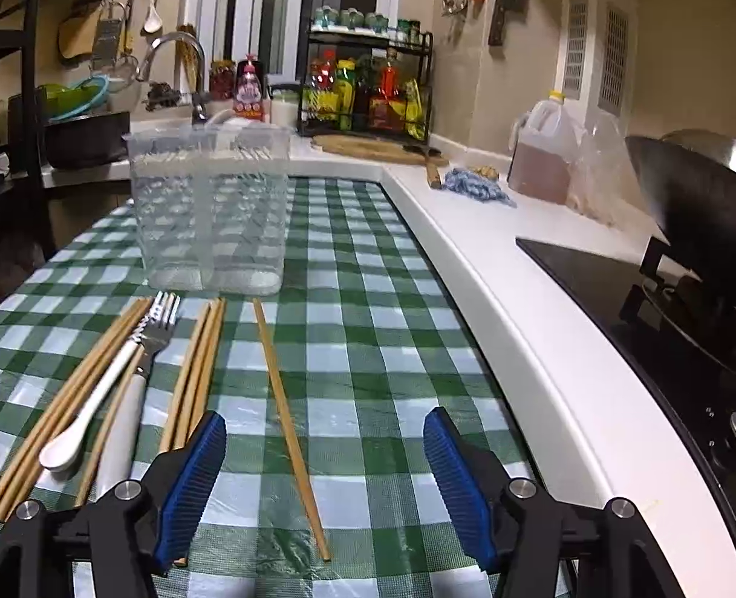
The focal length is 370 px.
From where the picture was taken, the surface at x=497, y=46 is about 694 mm away.
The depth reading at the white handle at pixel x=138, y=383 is 201 mm.
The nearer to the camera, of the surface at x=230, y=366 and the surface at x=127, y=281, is the surface at x=230, y=366.
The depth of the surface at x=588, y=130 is 604 mm.
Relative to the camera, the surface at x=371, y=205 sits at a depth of 634 mm.
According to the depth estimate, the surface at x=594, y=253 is 454 mm from the camera.
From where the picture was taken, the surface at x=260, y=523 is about 152 mm away.
